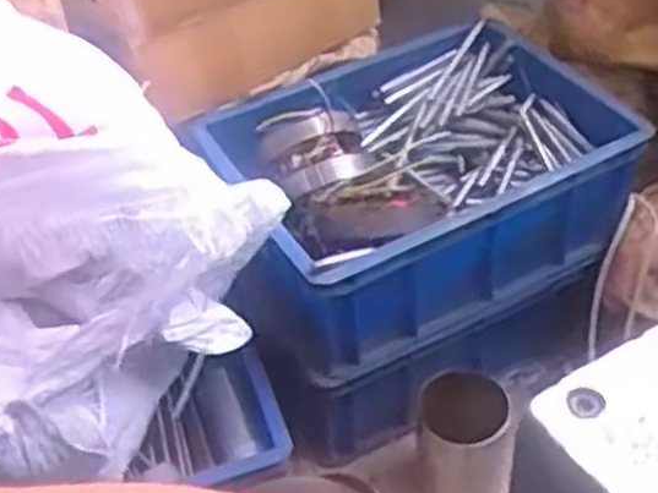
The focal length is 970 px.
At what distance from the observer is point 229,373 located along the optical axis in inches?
37.60

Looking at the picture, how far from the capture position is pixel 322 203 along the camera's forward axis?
949mm

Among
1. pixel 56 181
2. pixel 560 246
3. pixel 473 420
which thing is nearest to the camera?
pixel 56 181

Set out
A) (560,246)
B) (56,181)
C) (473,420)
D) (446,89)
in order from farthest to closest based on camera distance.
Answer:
(446,89), (560,246), (473,420), (56,181)

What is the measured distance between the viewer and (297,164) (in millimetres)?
1006

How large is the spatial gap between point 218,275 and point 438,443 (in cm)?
26.6

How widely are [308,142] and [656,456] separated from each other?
54.9cm

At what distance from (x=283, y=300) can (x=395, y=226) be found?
12.9 centimetres

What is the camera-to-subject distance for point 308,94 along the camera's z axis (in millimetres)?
1027

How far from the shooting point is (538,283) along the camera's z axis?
3.413ft

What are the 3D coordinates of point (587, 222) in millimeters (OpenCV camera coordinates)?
(274, -26, 1023)

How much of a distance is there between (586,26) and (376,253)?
49.4 centimetres

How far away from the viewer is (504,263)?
3.368 feet

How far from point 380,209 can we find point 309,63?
27.2cm

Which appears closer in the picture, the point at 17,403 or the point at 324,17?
the point at 17,403

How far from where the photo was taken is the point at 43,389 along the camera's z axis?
26.85 inches

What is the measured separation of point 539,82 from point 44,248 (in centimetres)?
62.3

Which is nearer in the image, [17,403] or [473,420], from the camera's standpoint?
[17,403]

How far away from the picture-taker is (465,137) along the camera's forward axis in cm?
110.9

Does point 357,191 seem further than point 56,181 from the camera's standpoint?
Yes

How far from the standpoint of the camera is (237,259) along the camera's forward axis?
905mm

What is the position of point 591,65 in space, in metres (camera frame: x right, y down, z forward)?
(0.333, -0.231, 1.227)

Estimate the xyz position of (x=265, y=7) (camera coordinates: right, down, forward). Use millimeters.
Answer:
(-71, -265, 1066)
